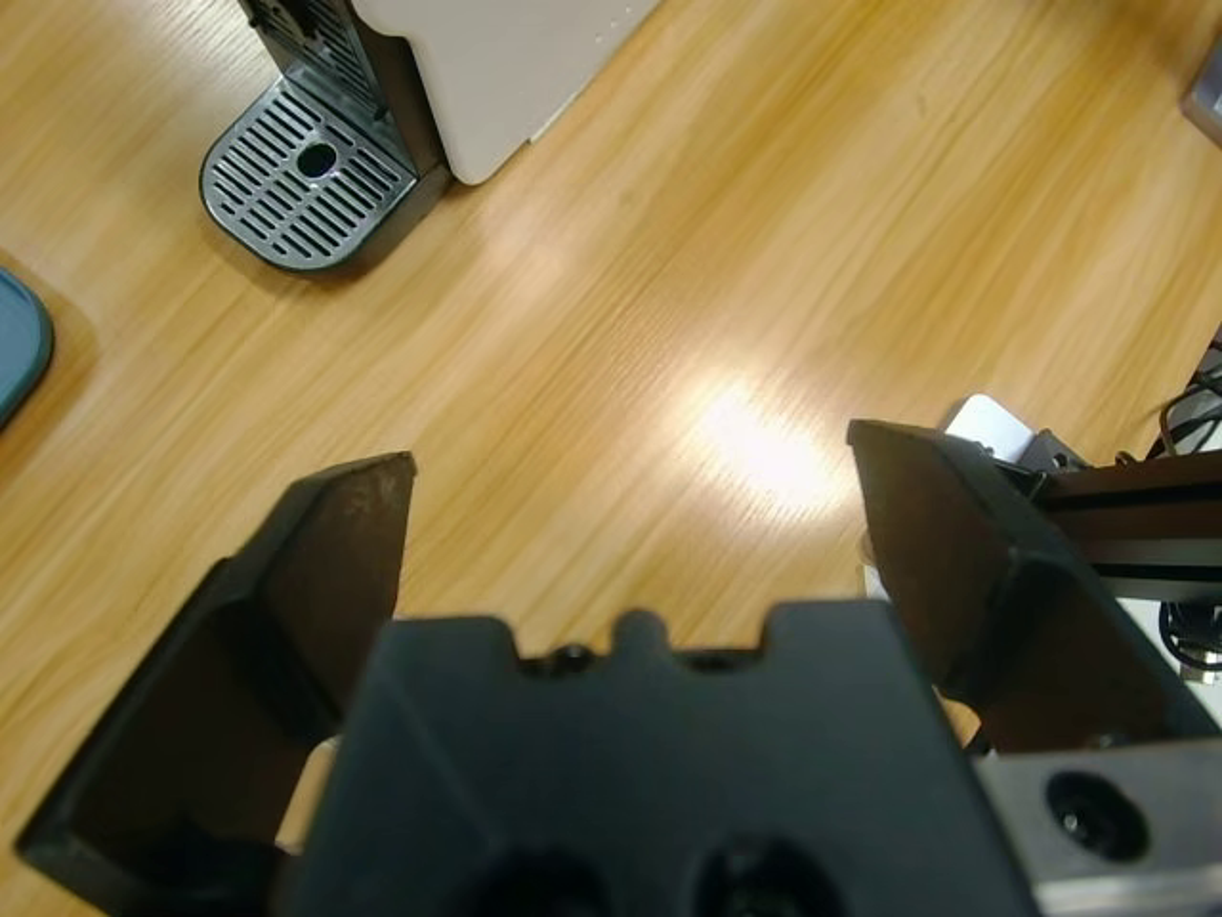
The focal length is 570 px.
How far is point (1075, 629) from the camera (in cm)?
7.0
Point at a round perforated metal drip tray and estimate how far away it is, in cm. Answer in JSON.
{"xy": [294, 182], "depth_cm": 26.6}
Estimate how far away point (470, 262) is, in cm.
29.7
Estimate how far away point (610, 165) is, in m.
0.309
